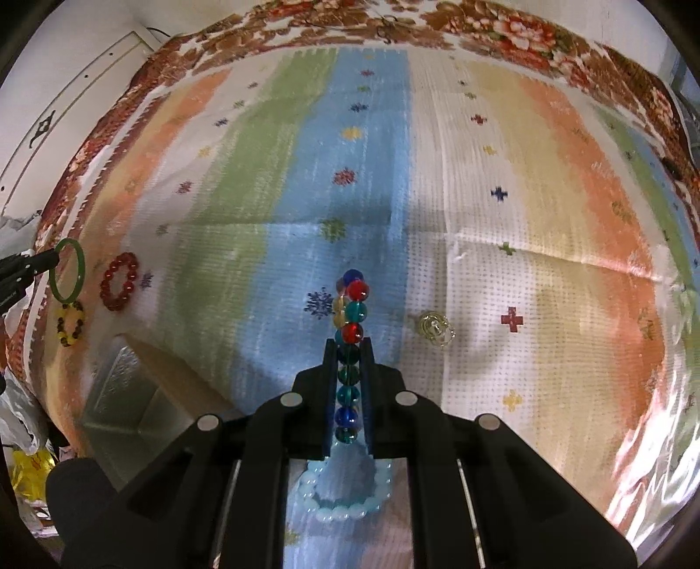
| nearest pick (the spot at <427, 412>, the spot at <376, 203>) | the spot at <427, 412> |
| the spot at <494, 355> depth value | 6 inches |
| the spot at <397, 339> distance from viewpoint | 7 inches |
